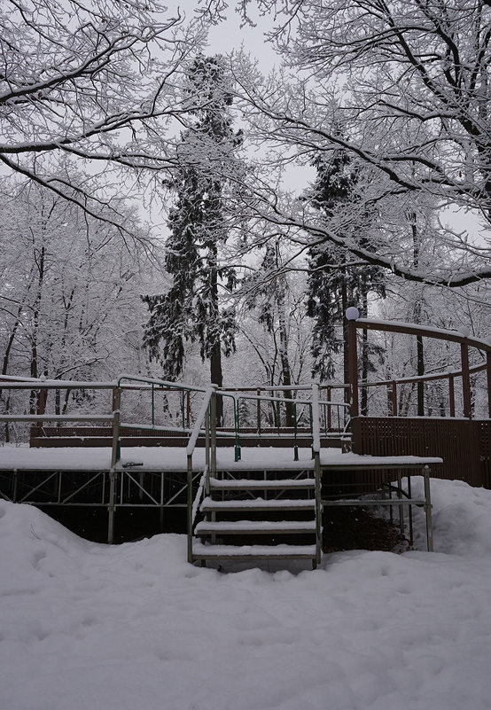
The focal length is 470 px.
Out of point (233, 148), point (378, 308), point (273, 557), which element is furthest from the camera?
point (378, 308)

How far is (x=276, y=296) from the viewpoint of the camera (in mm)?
15883

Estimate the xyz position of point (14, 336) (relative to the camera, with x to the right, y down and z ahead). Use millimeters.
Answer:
(-11116, -896, 22797)

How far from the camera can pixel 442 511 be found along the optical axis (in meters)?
6.88

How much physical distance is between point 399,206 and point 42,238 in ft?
56.0

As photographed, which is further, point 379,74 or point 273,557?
point 379,74

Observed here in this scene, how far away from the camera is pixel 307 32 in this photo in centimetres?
905

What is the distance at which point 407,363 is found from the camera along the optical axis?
29.3 m

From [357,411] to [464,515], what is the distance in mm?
2021

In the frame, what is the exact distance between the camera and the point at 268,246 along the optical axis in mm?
14492

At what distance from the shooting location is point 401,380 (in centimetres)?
1157

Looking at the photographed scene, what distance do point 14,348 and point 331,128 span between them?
1792 centimetres

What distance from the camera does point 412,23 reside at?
851 centimetres

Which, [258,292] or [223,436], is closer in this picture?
[223,436]

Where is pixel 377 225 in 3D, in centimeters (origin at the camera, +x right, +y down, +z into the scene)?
(344, -336, 1229)

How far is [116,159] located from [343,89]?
19.4 ft

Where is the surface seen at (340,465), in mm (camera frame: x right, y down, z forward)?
(1146, 1333, 5695)

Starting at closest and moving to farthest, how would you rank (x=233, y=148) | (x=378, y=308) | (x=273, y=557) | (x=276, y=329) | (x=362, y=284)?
(x=273, y=557), (x=233, y=148), (x=362, y=284), (x=276, y=329), (x=378, y=308)

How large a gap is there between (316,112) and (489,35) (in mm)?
4050

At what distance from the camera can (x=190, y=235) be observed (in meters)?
20.5

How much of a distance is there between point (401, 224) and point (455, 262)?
2995mm

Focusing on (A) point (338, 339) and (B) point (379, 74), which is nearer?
(B) point (379, 74)

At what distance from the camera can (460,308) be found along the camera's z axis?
22781mm
